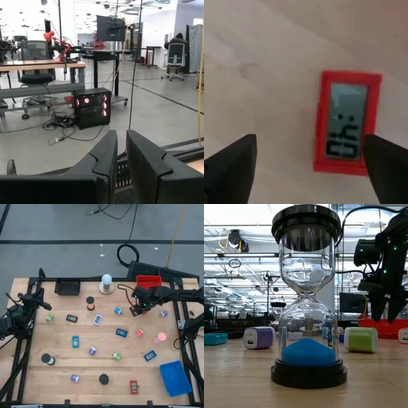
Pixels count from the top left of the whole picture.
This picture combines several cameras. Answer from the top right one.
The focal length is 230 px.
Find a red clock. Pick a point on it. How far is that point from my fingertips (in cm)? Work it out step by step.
Where the fingertips would meet: at (309, 142), depth: about 10.9 cm
Red clock: at (346, 122), depth: about 14.4 cm
Forward = object depth - fingertip depth = 14.4 - 10.9 = 3.5 cm
Right of the fingertips: about 2.7 cm
Down from the fingertips: about -0.6 cm
Total distance = sqrt(forward^2 + right^2 + down^2) = sqrt(3.5^2 + 2.7^2 + (-0.6)^2) = 4.5 cm
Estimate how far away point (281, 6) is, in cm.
14.7
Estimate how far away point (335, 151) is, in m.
0.146
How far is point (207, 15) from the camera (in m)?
0.149
